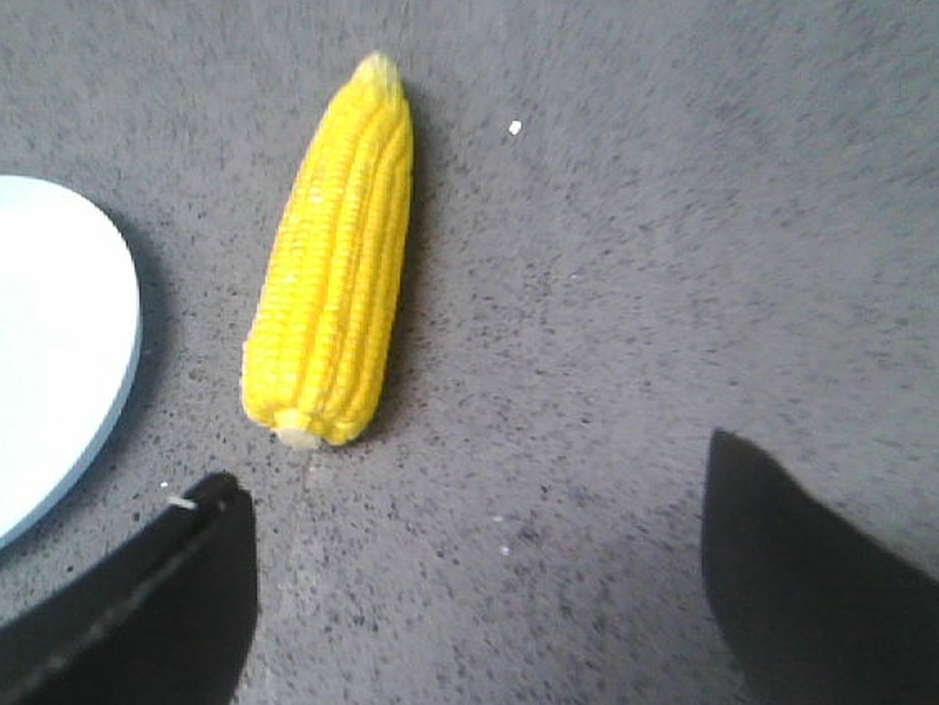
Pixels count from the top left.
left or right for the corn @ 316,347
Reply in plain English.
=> Pretty sure it's left.
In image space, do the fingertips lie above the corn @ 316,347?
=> No.
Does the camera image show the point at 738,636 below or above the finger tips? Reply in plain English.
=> The point at 738,636 appears below the finger tips in the camera image.
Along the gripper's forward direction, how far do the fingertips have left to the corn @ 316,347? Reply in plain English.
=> I'd say 15.7 centimetres.
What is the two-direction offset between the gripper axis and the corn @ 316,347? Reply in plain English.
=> Move the gripper 5.6 centimetres to the left and 4.1 centimetres down.
